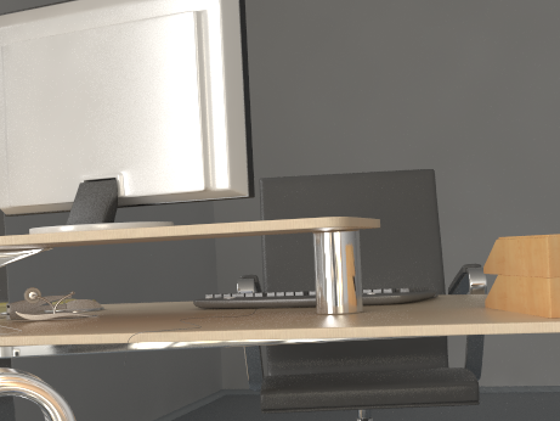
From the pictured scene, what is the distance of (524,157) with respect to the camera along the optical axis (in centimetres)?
595

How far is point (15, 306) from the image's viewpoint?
213 cm

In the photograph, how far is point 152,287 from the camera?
537 cm

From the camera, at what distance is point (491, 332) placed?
4.84 feet

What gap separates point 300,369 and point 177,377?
2.86 metres

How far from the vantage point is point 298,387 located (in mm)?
2395

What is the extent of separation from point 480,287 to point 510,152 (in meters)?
3.57

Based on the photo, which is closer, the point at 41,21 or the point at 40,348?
the point at 40,348

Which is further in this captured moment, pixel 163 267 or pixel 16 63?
pixel 163 267

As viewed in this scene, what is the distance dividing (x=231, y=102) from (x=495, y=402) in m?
4.17

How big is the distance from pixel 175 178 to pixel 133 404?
11.3 feet

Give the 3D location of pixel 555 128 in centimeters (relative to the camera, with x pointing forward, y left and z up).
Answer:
(591, -148, 44)

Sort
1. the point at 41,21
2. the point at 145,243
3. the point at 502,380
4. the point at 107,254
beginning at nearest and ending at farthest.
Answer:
1. the point at 41,21
2. the point at 107,254
3. the point at 145,243
4. the point at 502,380

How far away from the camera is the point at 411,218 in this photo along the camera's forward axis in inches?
116

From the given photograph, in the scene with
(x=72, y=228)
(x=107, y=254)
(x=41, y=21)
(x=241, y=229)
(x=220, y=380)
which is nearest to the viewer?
(x=241, y=229)

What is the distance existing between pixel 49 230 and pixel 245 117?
368mm

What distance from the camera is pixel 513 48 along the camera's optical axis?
19.6 ft

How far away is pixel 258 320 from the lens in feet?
5.74

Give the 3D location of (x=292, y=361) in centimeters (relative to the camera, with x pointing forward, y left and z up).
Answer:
(289, -3, -41)

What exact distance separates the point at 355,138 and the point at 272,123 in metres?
0.50

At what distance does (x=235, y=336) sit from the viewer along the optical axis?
157 cm

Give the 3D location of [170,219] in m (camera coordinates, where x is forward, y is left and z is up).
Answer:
(5.68, 0.58, -0.05)

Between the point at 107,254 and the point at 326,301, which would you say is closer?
the point at 326,301
